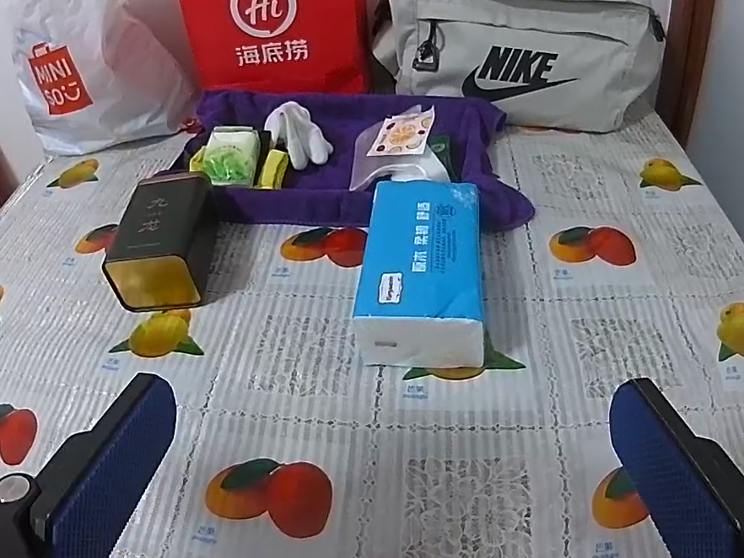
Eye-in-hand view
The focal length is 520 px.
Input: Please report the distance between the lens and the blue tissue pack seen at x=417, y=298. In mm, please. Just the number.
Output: 347
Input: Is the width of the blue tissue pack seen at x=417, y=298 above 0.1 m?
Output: nope
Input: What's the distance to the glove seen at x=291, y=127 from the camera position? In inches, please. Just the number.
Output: 21.4
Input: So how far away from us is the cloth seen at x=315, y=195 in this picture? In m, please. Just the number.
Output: 0.481
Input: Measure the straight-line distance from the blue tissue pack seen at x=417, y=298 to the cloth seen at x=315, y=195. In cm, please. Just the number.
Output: 18.0
